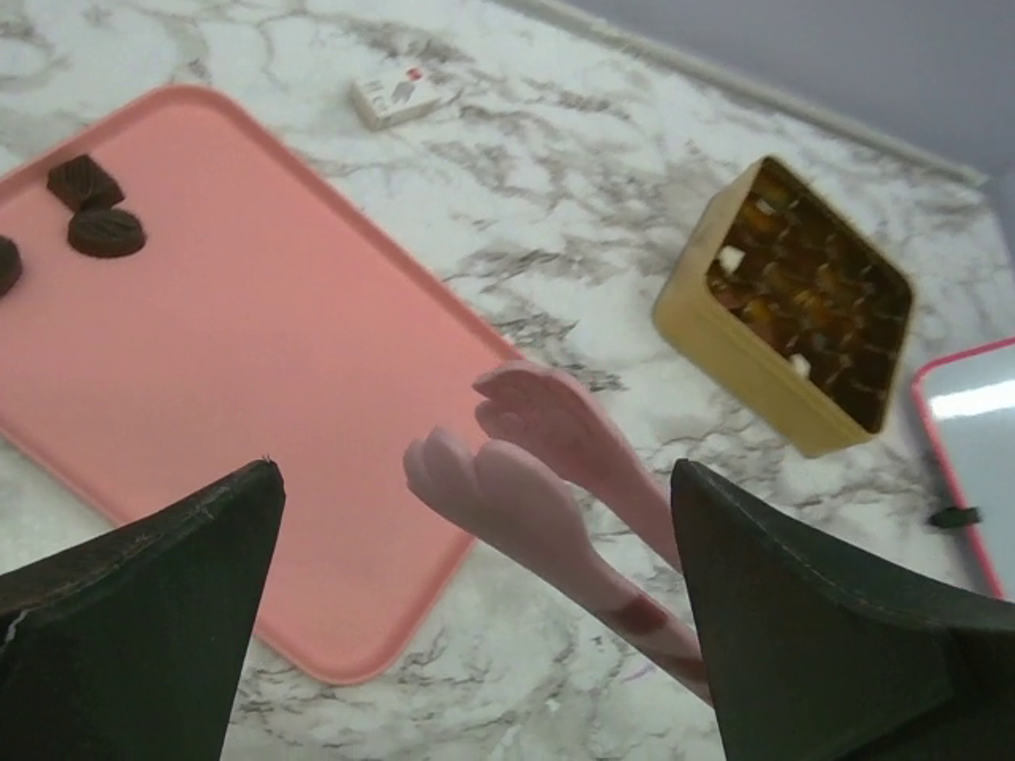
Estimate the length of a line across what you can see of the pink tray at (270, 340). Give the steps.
True size ≈ 30.7 cm
Opposite edges: (2, 179), (469, 542)
Size in the image = sqrt((469 - 2)^2 + (542 - 179)^2) = 591 px
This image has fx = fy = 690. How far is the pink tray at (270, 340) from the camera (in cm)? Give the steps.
Distance from the camera = focal length * true size / size in the image = 690 * 30.7 / 591 = 35.8 cm
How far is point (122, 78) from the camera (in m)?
0.400
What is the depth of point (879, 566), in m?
0.088
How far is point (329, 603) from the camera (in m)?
0.349
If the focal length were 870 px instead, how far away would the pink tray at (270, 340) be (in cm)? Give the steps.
Distance from the camera = focal length * true size / size in the image = 870 * 30.7 / 591 = 45.2 cm
